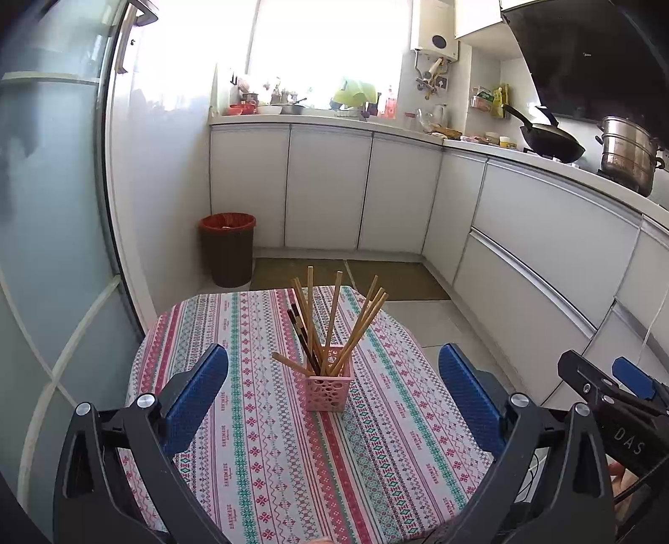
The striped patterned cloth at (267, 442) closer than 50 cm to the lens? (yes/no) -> yes
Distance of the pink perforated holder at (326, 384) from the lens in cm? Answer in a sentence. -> The estimated depth of the pink perforated holder at (326, 384) from the camera is 36.9 cm.
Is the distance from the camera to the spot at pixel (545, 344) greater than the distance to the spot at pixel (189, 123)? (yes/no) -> no
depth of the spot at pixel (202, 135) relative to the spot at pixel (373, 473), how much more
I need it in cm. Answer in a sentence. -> The range offset of the spot at pixel (202, 135) beyond the spot at pixel (373, 473) is 63.9 cm.
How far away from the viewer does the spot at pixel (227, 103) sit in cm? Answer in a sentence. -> The spot at pixel (227, 103) has a depth from the camera of 112.7 cm.
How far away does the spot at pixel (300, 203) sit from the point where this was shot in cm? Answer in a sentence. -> The depth of the spot at pixel (300, 203) is 127.9 cm.
